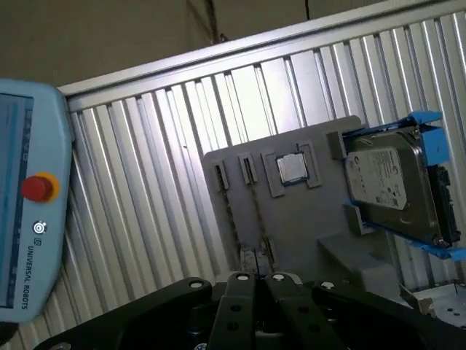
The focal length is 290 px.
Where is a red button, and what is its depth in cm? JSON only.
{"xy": [29, 196], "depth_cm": 32.4}
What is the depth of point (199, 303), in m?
0.109
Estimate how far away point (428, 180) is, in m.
0.223
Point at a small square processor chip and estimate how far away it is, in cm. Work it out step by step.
Pixel: (293, 169)
Endpoints: (288, 154), (295, 181)
Apparent size = sqrt((295 - 288)**2 + (181 - 154)**2) = 28 px
Actual size ~ 3.5 cm
Depth = focal length * actual size / apparent size = 290 * 3.5 / 28 = 36.2 cm
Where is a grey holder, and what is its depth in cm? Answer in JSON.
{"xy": [305, 219], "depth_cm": 37.1}
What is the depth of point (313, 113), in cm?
37.1
